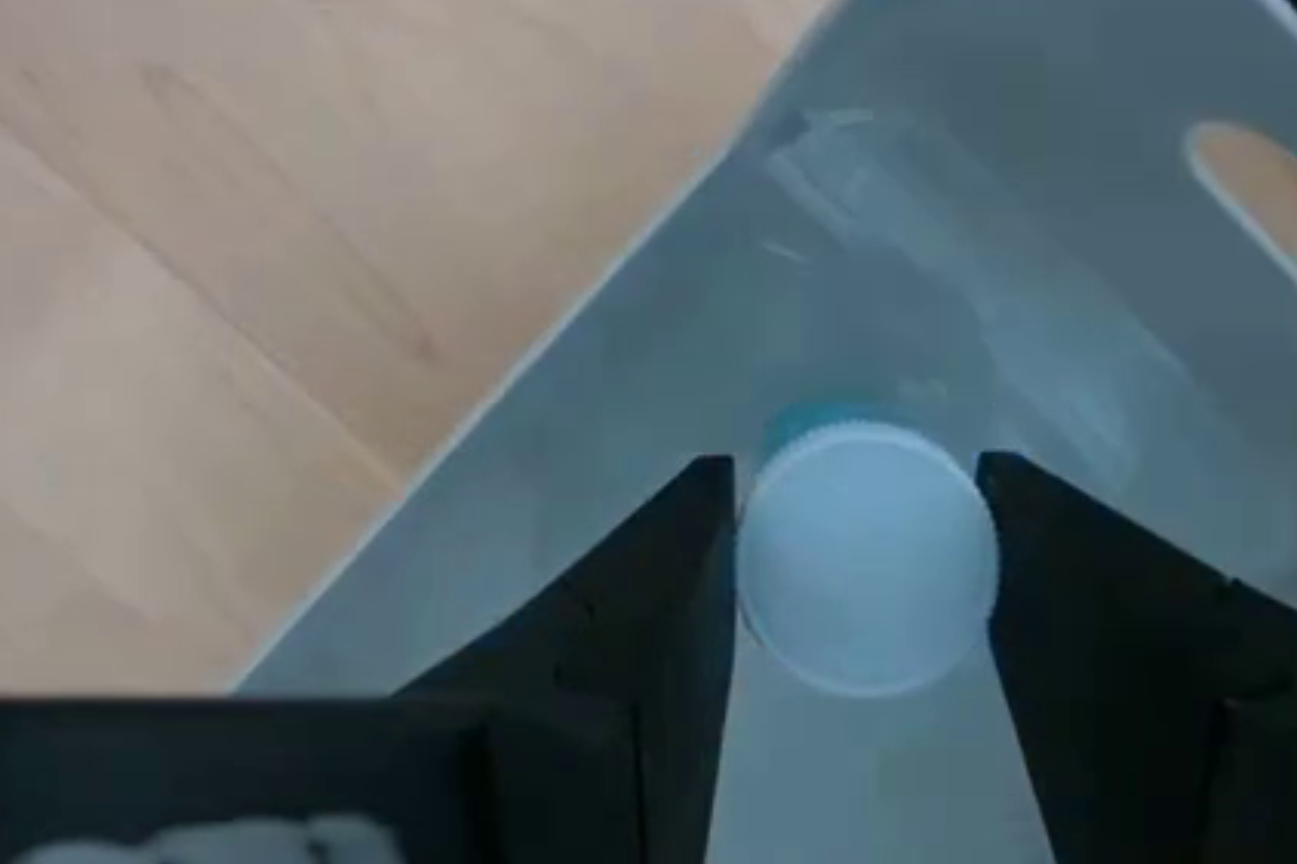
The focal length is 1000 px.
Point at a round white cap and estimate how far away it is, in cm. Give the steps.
Location: (868, 530)
Edges: (868, 422), (868, 696)
Size in pixels = 696 - 422 = 274 px
Physical size ≈ 2.6 cm
Distance = focal length · physical size / size in pixels = 1000 · 2.6 / 274 = 9.5 cm
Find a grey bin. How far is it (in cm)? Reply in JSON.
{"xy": [951, 253], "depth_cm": 17.0}
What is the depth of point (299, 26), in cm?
15.8
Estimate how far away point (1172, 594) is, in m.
0.071
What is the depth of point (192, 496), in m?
0.162
